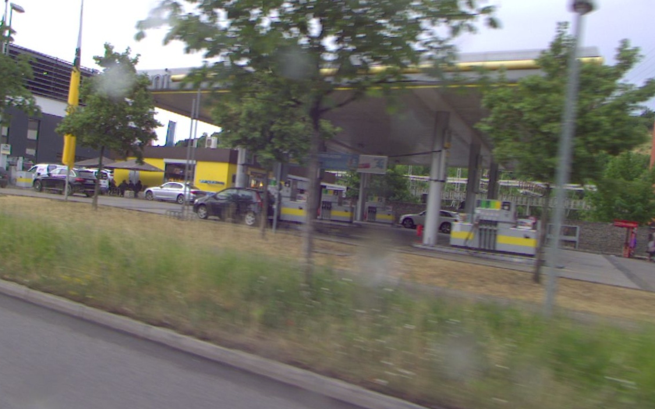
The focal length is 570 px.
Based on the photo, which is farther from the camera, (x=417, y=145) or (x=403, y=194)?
(x=403, y=194)

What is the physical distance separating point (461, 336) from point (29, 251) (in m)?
6.23

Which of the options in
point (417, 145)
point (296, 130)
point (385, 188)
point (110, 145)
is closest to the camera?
point (296, 130)

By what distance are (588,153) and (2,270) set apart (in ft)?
40.2

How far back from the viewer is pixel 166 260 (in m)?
7.59

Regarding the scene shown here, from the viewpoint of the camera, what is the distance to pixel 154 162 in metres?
45.2

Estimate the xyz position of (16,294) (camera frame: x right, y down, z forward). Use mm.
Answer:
(-4160, 1158, 7295)

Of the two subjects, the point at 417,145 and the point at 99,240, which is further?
the point at 417,145

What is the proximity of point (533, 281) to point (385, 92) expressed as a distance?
7509 mm

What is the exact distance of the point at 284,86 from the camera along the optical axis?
7.43 m

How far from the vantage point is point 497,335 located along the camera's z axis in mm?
6967

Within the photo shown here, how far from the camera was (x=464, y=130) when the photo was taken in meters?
26.3

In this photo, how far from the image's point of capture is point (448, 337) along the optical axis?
6.42m

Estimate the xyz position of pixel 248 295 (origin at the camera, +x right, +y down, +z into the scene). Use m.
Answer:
(-1.03, 1.13, 7.31)

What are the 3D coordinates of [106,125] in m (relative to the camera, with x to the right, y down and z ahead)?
(-7.89, -2.72, 19.84)

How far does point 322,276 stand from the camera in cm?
758

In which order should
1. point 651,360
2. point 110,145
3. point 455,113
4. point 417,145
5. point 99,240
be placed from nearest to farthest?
point 651,360 → point 99,240 → point 110,145 → point 455,113 → point 417,145

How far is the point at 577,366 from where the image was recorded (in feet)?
18.7

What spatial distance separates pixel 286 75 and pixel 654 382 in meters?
4.41

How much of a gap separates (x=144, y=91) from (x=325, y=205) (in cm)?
1482

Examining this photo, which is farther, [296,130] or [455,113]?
[455,113]

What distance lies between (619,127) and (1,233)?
38.6ft

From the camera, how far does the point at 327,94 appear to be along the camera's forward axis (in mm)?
6336
